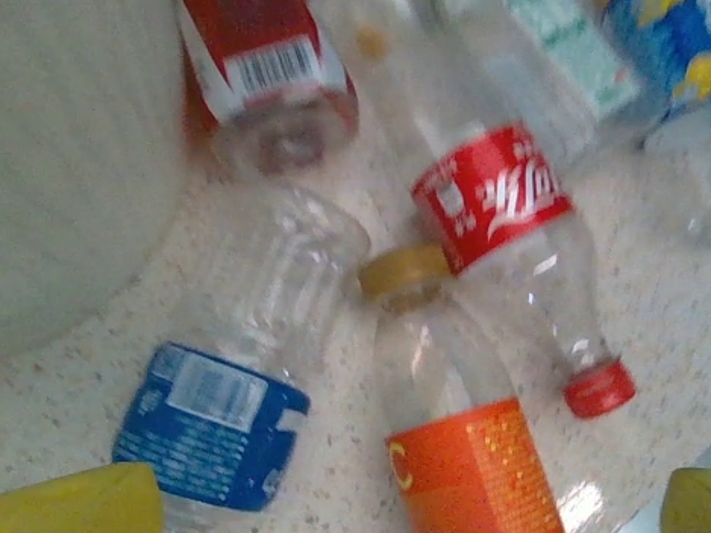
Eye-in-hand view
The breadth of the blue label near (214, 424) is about 2in.
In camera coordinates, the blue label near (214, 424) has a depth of 8in.
